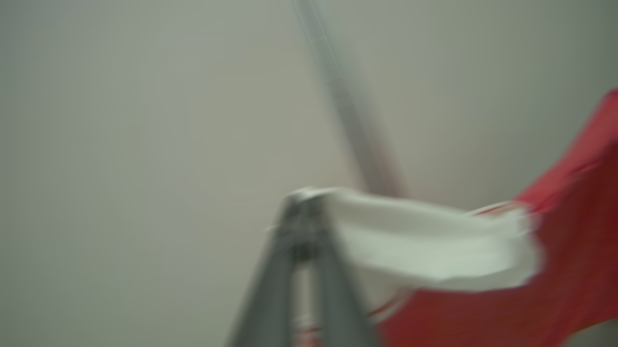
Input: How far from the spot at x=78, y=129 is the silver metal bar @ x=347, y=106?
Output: 378 mm
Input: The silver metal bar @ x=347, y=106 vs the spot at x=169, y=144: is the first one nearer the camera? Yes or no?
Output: no
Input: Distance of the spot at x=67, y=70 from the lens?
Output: 276 mm
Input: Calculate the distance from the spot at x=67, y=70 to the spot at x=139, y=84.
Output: 83 mm
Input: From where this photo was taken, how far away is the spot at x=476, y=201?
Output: 501 mm
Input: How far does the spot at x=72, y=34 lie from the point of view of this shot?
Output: 274 mm
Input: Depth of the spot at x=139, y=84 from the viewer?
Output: 303 mm
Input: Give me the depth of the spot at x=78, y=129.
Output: 284 mm
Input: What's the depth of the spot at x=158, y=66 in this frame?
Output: 309 mm
